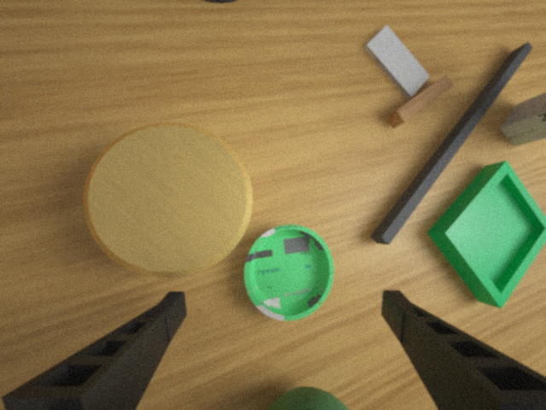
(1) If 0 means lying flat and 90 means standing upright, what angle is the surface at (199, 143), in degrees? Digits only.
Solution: 0
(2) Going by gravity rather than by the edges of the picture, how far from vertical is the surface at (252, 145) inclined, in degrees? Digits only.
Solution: 90
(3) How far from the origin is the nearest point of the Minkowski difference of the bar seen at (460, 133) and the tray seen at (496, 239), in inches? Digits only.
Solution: 1.2
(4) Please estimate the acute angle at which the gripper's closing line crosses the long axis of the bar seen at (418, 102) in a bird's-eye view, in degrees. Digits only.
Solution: 36
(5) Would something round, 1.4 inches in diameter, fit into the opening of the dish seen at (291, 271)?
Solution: Yep.
